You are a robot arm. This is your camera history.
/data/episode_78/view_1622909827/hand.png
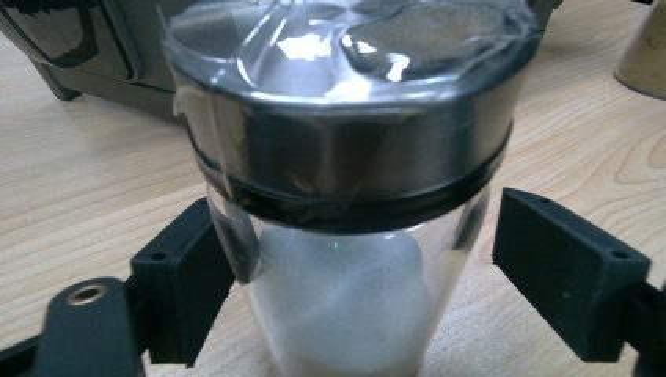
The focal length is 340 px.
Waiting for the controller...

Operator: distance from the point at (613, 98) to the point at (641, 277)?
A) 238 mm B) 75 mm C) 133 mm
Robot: A)
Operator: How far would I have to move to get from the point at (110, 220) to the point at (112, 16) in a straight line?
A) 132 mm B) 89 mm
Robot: B)
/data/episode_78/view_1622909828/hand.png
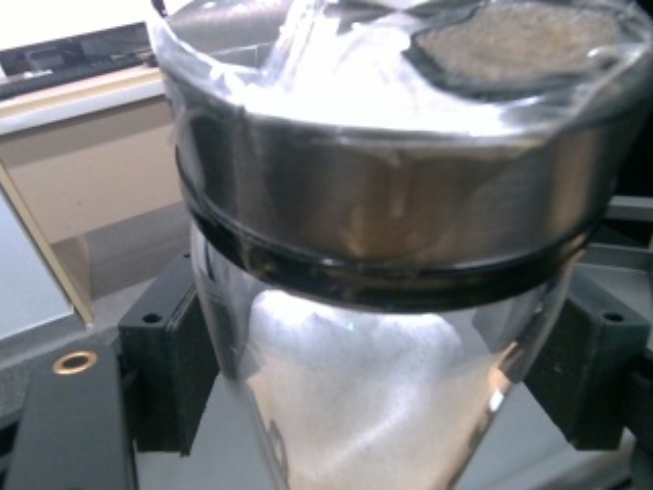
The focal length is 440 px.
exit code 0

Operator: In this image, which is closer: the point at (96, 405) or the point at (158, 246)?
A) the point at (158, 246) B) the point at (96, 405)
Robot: B)
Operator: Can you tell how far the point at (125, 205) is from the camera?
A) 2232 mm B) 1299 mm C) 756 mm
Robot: B)
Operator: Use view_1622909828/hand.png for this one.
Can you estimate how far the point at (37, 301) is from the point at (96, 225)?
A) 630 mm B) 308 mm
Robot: B)
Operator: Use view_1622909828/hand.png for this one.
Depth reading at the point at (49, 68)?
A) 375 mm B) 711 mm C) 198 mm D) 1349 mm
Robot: D)
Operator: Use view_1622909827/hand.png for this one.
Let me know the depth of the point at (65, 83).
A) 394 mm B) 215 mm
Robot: B)
